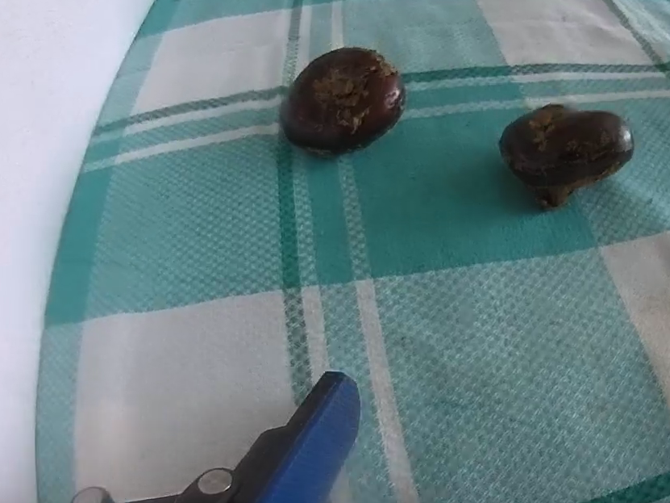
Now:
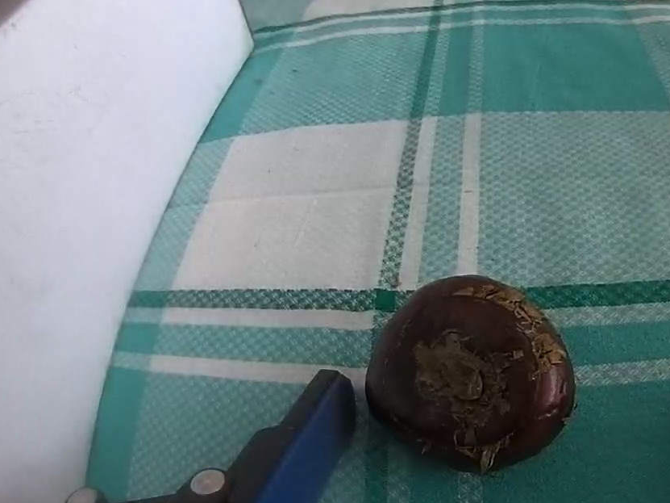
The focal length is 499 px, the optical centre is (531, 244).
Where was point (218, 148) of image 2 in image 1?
[153, 39]
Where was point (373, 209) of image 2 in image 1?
[274, 52]
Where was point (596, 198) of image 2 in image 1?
[418, 34]
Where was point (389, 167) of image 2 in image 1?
[282, 31]
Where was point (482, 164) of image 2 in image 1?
[344, 24]
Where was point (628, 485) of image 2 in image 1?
[444, 159]
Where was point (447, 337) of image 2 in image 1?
[331, 72]
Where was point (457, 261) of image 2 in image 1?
hidden
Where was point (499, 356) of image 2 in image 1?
[362, 72]
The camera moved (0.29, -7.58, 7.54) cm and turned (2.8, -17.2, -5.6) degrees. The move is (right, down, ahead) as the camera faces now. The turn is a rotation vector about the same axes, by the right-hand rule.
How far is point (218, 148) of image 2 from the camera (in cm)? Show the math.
Match in image 1: (153, 39)
Lens distortion: too large to triangulate
Estimated depth ≈ 17.3 cm
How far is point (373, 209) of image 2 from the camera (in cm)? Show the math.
Match in image 1: (274, 52)
Lens distortion: too large to triangulate
Estimated depth ≈ 15.1 cm
